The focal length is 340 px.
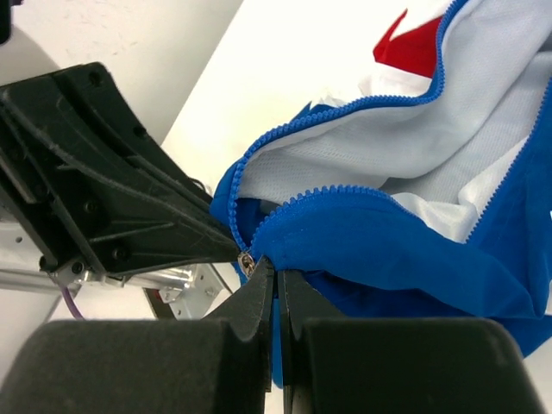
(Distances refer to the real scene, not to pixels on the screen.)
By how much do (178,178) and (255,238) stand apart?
0.190 ft

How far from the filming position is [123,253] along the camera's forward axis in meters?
0.18

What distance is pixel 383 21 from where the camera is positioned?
14.97 inches

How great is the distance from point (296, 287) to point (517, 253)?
0.18 metres

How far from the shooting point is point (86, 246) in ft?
0.56

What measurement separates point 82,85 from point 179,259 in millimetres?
98

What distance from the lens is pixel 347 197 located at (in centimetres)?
14.3

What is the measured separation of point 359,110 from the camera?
185 mm

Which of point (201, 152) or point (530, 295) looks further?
point (201, 152)

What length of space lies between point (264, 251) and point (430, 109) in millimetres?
166

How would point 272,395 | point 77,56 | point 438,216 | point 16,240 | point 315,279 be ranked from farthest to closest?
point 77,56, point 16,240, point 438,216, point 315,279, point 272,395

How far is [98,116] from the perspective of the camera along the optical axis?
166mm

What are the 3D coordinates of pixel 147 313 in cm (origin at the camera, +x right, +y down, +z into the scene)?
(-20.2, 15.9, 51.5)

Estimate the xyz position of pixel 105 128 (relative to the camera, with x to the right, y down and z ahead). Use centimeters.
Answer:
(-8.6, -4.0, 16.7)

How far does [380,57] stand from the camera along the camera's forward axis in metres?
0.32

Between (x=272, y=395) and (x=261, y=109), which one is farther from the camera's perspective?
(x=261, y=109)

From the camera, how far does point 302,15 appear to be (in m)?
0.48

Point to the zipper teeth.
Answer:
(247,156)

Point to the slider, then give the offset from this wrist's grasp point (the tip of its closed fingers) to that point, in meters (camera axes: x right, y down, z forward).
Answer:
(248, 260), offset (-0.012, -0.001, 0.001)
